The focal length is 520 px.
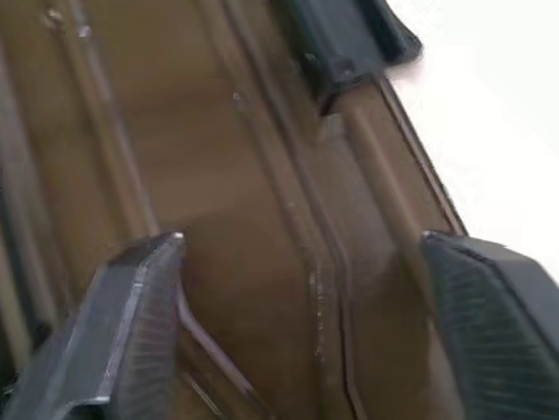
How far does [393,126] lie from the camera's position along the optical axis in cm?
12.1

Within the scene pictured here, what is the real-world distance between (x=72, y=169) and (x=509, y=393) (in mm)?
86

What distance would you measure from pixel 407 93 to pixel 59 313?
90mm

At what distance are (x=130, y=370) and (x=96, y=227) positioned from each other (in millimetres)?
45

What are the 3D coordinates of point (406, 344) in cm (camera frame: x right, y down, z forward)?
(2.5, 2.7, 10.6)

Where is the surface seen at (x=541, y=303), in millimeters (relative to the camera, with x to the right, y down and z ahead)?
(34, 12, 71)

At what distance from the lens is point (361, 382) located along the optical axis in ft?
0.331

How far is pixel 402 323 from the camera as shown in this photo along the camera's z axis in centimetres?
10.7

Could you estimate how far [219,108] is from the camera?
0.384 ft

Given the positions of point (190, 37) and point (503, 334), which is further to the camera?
point (190, 37)

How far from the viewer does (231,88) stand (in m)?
0.119

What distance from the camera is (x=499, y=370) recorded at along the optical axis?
0.075m

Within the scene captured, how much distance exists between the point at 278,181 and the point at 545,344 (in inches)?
2.44

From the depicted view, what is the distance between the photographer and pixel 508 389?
0.073 m

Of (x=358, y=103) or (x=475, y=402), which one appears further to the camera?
(x=358, y=103)

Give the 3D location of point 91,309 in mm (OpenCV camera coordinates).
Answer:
(-25, 13, 68)

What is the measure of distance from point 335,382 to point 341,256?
26 millimetres

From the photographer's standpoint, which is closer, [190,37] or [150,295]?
[150,295]

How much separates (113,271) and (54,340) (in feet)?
0.049

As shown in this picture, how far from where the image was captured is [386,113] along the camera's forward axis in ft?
0.398

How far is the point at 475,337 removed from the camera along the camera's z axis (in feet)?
0.267
